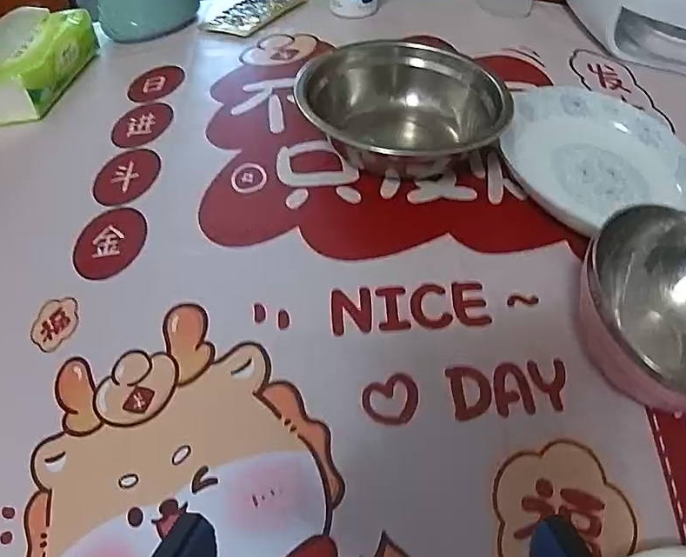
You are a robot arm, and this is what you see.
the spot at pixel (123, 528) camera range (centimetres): 23.4
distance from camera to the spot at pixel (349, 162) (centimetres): 38.7
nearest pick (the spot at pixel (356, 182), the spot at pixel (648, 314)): spot at pixel (648, 314)
